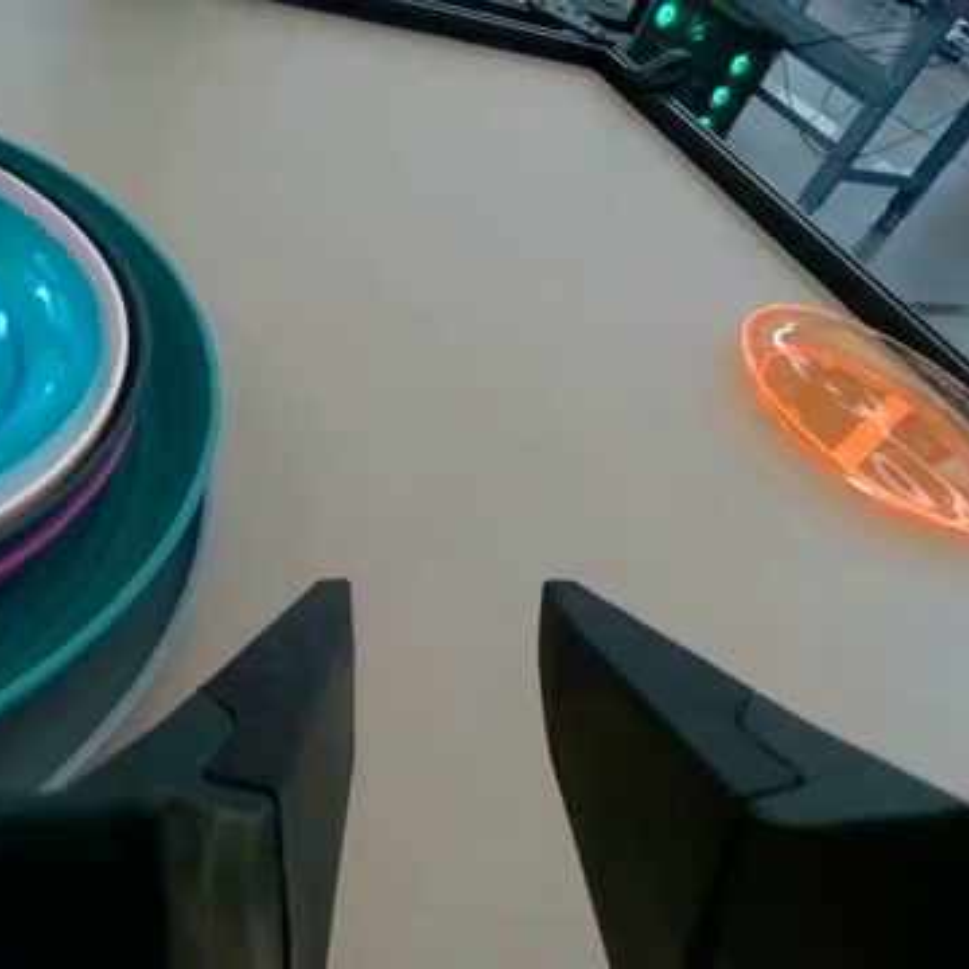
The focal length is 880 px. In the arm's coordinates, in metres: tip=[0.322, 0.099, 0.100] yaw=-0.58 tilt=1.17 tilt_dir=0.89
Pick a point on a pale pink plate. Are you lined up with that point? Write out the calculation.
Pale pink plate: at (114, 332)
Spot straight below the gripper: (286, 942)
Error right in the image ≈ -0.066 m
Error up in the image ≈ 0.129 m
Image right, in the arm's axes = (cos(yaw), sin(yaw)) = (cos(-0.58), sin(-0.58)) = (0.836, -0.548)
Image up, in the arm's axes = (-sin(yaw), cos(yaw)) = (0.548, 0.836)
Move = error right × image right + error up × image up = -0.066 × (0.836, -0.548) + 0.129 × (0.548, 0.836) = (0.016, 0.144) m
New position = tip + move = (0.322, 0.099) + (0.016, 0.144) = (0.338, 0.243) m
Length of the move = √(0.016² + 0.144²) = 0.145 m
Lined up (within 0.02 m)? 0.145 ≥ 0.02, so no
